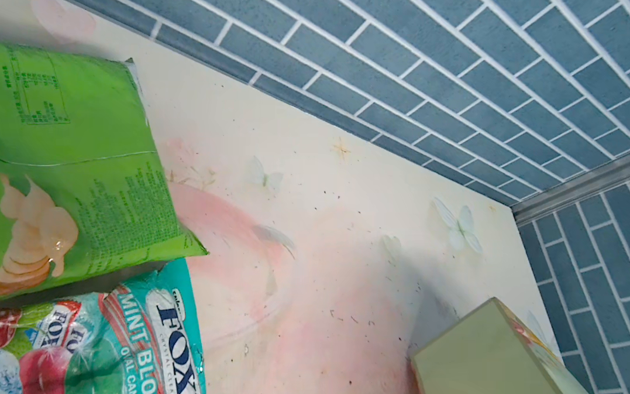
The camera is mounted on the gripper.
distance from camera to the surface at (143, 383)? Maybe 224 mm.
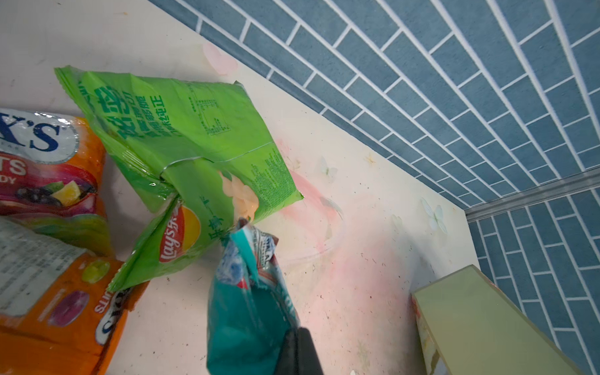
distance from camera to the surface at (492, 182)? Maybe 631 mm.
